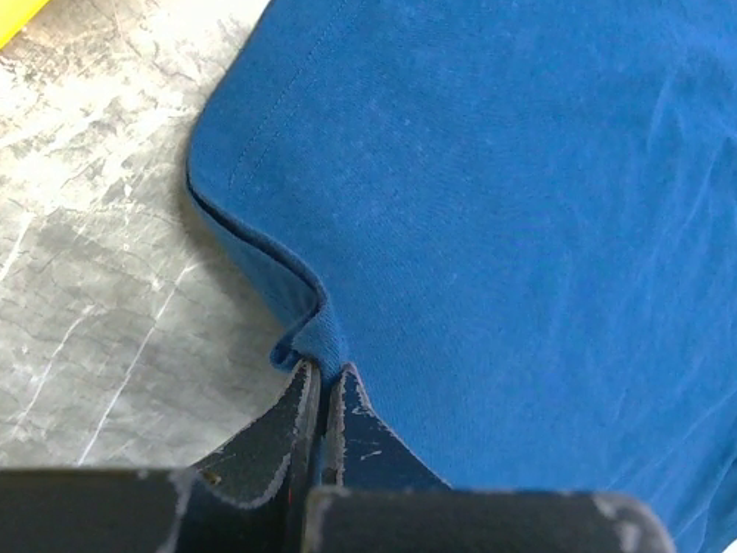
Q1. Distance of the spot at column 379, row 388 from camera < 400 millimeters? Reply YES or NO.
A1. YES

Q2. Distance of the spot at column 609, row 341 from camera < 700 millimeters? Reply YES or NO.
A2. YES

Q3. Distance of the spot at column 108, row 456 from camera < 80 millimeters? Reply YES or NO.
A3. NO

Q4. Distance of the spot at column 183, row 398 from camera < 100 millimeters? Reply YES or NO.
A4. NO

Q5. Distance of the spot at column 675, row 356 from camera < 800 millimeters? Reply YES or NO.
A5. YES

Q6. Distance of the spot at column 146, row 248 from camera < 70 millimeters? Reply YES or NO.
A6. NO

Q7. Has the spot at column 229, row 247 got more than 100 millimeters of space between it and the camera? Reply YES or NO.
A7. YES

